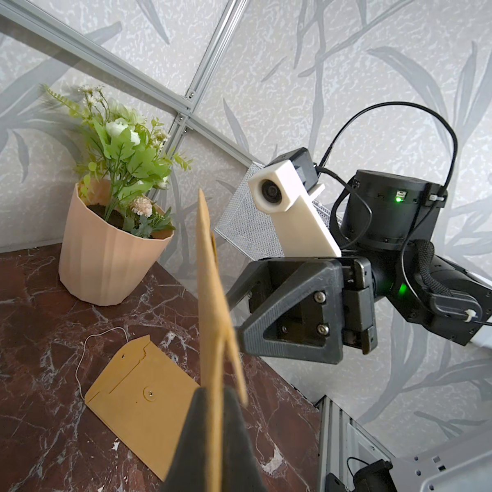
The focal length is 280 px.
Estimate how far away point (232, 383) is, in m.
0.576
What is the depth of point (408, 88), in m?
0.586
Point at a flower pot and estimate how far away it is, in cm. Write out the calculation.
Position in the image: (108, 258)
Endpoints: (64, 234), (144, 274)
Size in the image = sqrt((144 - 64)^2 + (274 - 234)^2) = 89 px
Actual size: about 16.1 cm
Depth = focal length * actual size / size in the image = 280 * 16.1 / 89 = 50.7 cm
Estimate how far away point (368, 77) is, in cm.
61.3
